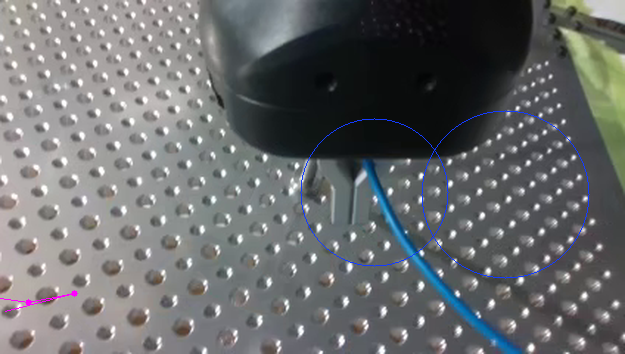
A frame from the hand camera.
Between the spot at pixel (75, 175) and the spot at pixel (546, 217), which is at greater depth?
The spot at pixel (546, 217).

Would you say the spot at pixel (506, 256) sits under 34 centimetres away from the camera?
Yes.

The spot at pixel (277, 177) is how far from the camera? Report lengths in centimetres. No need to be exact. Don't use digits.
Twenty-seven centimetres.

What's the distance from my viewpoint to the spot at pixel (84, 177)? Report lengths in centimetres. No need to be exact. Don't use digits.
Twenty-four centimetres.

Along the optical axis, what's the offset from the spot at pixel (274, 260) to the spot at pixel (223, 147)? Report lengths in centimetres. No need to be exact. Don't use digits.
Four centimetres.

